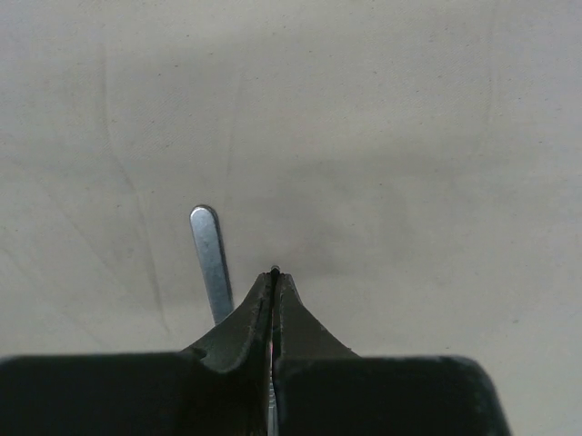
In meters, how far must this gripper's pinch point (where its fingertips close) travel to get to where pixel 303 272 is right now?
0.019

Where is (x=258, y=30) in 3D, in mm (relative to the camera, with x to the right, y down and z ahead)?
(-13, -66, 122)

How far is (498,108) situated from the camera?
135 mm

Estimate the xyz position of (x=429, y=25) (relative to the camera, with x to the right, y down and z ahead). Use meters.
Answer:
(0.047, -0.069, 0.123)

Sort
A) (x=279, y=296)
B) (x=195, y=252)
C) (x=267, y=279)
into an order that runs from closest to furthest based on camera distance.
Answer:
(x=279, y=296)
(x=267, y=279)
(x=195, y=252)

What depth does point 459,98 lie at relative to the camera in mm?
134

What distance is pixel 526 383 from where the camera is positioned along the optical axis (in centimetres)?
20.3

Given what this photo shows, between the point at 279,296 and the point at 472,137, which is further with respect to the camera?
the point at 472,137

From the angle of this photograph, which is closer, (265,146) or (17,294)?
(265,146)

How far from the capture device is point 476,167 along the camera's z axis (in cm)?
14.6

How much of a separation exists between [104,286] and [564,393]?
0.863 ft

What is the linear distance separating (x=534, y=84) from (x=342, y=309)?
124mm

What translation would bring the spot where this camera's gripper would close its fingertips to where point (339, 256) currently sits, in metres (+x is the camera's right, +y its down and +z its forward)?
(0.028, -0.008, 0.013)

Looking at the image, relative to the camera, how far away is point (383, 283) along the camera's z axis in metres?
0.168

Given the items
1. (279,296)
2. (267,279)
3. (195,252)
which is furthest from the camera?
(195,252)

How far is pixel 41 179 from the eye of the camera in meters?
0.141

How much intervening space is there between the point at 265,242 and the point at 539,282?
136 mm

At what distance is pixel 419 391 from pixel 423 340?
6.68 inches

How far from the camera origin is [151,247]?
0.156m

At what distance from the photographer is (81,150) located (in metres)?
0.136

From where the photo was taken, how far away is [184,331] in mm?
177

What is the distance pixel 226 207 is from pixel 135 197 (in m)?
0.038

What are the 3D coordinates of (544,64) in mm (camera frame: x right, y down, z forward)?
(91, -58, 129)

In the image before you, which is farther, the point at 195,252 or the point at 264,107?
the point at 195,252

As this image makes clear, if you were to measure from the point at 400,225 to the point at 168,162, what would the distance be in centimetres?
10.1

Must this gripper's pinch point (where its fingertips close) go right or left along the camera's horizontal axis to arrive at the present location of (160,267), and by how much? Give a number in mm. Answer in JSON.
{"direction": "left", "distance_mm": 54}

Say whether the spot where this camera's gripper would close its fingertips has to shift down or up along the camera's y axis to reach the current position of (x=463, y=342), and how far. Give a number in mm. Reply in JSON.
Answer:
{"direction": "down", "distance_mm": 41}
